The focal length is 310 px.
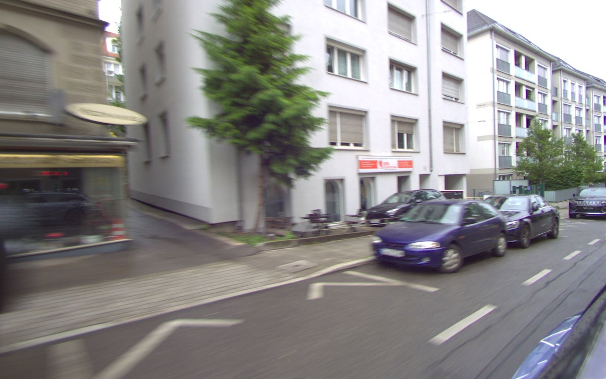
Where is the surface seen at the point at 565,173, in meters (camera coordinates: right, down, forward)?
(23.66, -1.06, 27.84)

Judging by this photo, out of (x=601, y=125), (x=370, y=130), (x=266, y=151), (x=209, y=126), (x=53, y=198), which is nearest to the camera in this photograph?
(x=53, y=198)

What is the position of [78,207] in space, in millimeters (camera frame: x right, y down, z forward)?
(-5519, 505, 7826)

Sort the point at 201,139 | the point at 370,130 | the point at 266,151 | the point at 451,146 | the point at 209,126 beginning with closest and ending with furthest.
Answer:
1. the point at 209,126
2. the point at 266,151
3. the point at 201,139
4. the point at 370,130
5. the point at 451,146

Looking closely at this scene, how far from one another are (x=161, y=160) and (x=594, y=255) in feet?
49.7

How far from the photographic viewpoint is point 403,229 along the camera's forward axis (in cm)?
642

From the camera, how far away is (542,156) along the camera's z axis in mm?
23397

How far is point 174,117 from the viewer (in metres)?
12.7

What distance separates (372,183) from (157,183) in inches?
414

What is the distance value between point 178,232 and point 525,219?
9.86 meters

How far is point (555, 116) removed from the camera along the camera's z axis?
35.3m

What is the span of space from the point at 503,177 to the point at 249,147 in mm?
27789

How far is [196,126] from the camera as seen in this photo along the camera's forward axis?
923cm

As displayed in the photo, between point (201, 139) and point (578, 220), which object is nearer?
point (201, 139)

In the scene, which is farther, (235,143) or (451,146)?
(451,146)

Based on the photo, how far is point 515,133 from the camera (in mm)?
29380

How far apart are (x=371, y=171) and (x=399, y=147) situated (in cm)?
325

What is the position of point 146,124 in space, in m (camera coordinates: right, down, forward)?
(-8.14, -3.16, 16.70)

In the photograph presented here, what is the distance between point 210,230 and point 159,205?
5.91 meters

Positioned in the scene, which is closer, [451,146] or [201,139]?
[201,139]

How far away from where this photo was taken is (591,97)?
43307 millimetres

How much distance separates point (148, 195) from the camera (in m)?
16.4

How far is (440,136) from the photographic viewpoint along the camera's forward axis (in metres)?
18.7
